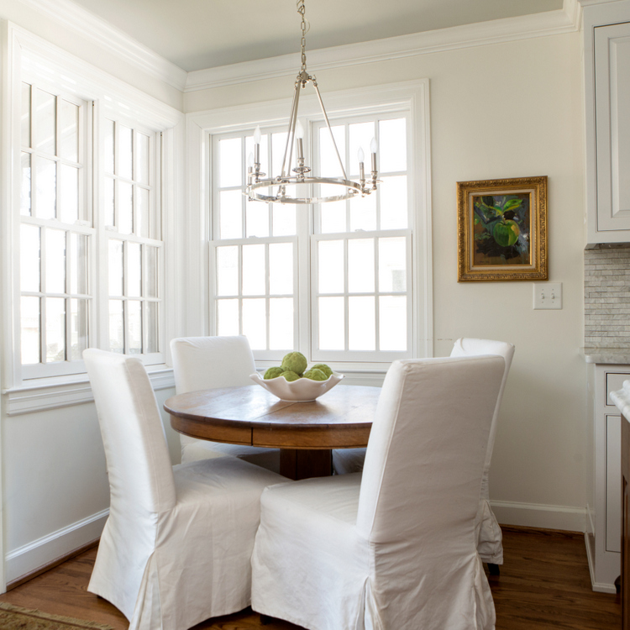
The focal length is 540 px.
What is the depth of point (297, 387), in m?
2.10
